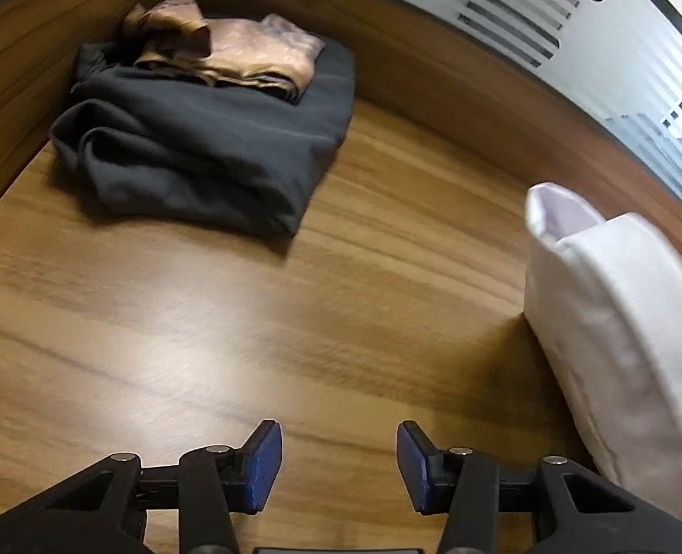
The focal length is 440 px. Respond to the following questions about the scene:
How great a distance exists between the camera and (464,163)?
47.9 cm

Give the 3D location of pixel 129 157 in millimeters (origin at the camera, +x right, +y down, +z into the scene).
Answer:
(-129, -76, 239)

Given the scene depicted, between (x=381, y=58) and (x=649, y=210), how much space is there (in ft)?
1.609

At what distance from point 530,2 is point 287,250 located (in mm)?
382

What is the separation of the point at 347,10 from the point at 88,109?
0.269 meters

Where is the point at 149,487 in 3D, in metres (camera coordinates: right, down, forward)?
(-0.042, 0.044, 0.080)

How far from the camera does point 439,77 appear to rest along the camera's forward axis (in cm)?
43.2

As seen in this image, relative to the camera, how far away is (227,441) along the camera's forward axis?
186mm

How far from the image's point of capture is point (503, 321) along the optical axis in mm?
330

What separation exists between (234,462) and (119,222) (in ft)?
0.634

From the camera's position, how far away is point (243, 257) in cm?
26.0

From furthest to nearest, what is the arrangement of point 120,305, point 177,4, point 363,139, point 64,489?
1. point 363,139
2. point 177,4
3. point 120,305
4. point 64,489

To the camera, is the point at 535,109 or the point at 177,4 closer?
the point at 177,4

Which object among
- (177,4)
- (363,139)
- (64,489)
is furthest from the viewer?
(363,139)

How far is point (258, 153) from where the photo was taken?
252 mm

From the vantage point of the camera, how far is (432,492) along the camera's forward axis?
0.292 feet

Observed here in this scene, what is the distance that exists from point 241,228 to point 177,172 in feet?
0.181

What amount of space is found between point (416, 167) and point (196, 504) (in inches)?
15.59

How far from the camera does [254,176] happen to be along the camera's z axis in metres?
0.255

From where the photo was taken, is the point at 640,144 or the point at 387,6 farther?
the point at 640,144

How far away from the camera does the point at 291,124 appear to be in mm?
293

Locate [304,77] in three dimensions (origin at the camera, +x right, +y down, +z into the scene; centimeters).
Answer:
(-3.0, -16.2, 32.9)

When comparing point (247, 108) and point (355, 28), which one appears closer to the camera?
point (247, 108)
